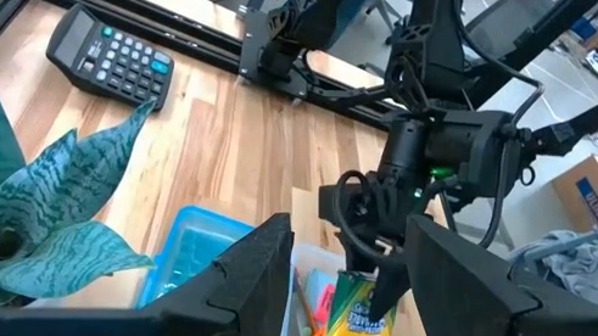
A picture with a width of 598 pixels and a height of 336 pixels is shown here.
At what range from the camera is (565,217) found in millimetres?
2628

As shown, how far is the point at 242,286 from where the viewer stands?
66 millimetres

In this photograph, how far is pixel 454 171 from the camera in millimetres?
378

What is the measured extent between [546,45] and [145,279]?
68.2 cm

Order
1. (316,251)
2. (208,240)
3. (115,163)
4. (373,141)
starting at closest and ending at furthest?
(115,163), (208,240), (316,251), (373,141)

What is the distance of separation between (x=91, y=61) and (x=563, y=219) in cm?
296.9

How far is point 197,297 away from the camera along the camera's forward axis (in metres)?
0.063

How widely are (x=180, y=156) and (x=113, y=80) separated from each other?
0.425 feet

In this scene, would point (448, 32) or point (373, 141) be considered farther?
point (373, 141)

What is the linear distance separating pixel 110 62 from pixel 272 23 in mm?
258

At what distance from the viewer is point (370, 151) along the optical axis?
726 mm

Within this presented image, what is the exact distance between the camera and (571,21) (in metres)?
0.590

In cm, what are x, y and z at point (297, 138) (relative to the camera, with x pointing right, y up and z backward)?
(-0.1, 4.9, -65.5)

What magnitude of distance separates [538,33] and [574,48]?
484.5cm

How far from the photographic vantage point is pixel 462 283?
0.072m

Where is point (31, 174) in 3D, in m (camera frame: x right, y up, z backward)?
(-0.164, -0.004, -0.250)

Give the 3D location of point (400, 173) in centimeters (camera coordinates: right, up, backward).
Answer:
(10.0, -0.5, -38.5)

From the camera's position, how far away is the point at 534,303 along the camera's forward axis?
59 millimetres

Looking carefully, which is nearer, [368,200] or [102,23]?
[368,200]

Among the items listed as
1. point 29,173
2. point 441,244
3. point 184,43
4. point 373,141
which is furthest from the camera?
point 373,141

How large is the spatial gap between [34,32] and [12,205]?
388 millimetres

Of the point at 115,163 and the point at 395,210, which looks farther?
the point at 395,210

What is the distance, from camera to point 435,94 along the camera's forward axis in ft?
1.324
